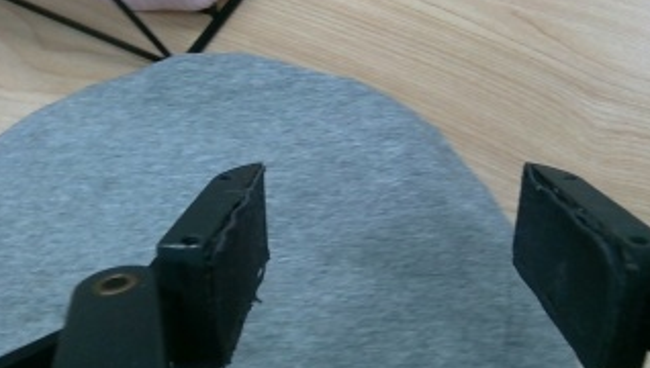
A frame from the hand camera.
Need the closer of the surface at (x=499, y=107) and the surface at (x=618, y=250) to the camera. the surface at (x=618, y=250)
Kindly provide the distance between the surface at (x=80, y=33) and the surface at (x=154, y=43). about 5.2 centimetres
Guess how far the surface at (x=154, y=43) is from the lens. about 18.4 centimetres
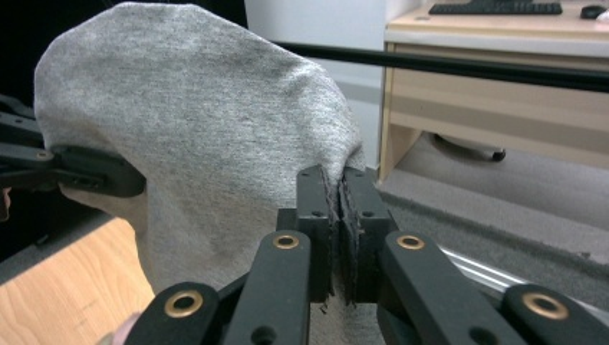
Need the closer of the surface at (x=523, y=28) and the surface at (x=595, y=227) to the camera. the surface at (x=523, y=28)
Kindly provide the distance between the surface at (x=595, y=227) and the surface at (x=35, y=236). about 232.4 centimetres
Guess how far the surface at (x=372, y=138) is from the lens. about 146.1 centimetres
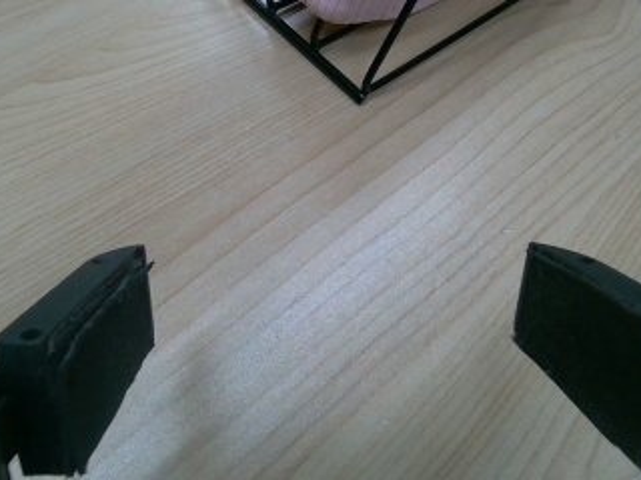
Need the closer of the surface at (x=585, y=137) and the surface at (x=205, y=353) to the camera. the surface at (x=205, y=353)
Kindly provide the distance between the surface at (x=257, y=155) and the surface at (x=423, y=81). about 8.0 centimetres
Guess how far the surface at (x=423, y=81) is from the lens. about 18.8 centimetres
